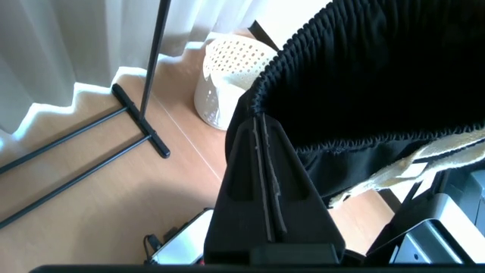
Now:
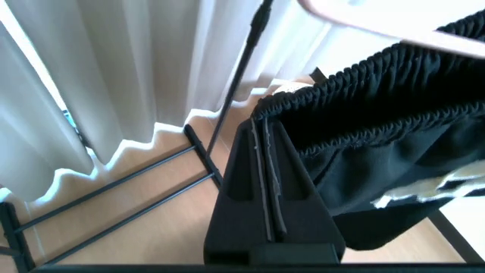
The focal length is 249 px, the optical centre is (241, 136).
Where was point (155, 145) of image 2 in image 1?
[78, 108]
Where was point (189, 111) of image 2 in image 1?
[117, 69]
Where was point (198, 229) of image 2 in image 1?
[137, 193]
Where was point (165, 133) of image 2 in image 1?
[89, 95]
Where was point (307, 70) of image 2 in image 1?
[245, 24]
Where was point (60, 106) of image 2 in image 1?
out of view
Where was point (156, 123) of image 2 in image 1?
[76, 84]
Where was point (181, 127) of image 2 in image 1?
[108, 88]
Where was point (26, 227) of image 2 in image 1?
out of view
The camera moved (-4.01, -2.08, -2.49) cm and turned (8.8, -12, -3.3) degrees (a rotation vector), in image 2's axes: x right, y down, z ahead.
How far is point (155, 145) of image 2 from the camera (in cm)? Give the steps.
Same point in image 1: (78, 108)
Lens distortion: small
Without the rotation = (78, 108) rotated by (-8.8, 12, 3.3) degrees = (146, 140)
Disparity in x = 146 - 155 = -9 px, too small to triangulate
Depth by eye ≈ 116.1 cm
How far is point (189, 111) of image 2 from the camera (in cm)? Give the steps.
Same point in image 1: (117, 69)
Lens distortion: small
Without the rotation = (117, 69) rotated by (-8.8, 12, 3.3) degrees = (182, 107)
Disparity in x = 182 - 189 = -7 px, too small to triangulate
Depth by eye ≈ 119.6 cm
